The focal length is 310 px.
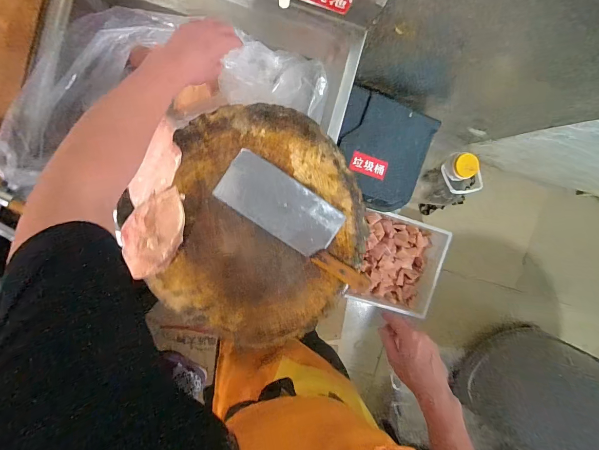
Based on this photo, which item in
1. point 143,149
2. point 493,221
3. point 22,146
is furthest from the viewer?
point 493,221

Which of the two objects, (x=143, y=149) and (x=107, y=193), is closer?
(x=107, y=193)

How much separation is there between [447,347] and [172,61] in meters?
1.46

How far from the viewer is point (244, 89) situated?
64.4cm

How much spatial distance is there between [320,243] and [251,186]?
165 mm

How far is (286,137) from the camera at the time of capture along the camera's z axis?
55.6cm

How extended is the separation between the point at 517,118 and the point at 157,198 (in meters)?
1.10

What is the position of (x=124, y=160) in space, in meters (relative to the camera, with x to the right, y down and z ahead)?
(-0.196, -0.072, 0.336)

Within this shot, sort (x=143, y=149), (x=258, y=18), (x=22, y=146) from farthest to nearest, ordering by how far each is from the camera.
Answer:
(x=258, y=18)
(x=22, y=146)
(x=143, y=149)

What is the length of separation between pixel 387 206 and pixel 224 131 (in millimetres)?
665

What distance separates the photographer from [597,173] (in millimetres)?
1148

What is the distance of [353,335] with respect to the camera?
139.3 centimetres

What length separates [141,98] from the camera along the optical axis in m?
0.37

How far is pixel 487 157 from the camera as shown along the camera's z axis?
1.42 m

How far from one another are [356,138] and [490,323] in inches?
37.17

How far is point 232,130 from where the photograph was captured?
54.1 cm

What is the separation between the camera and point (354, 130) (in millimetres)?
1027

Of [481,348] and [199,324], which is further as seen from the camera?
[481,348]

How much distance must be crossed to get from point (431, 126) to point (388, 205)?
0.30 meters

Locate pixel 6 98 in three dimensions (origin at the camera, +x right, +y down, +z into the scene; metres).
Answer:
(-0.531, -0.229, 0.530)

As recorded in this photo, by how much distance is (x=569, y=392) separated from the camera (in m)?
1.07

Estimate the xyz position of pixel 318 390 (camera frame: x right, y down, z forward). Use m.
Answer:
(0.030, 0.276, 0.538)
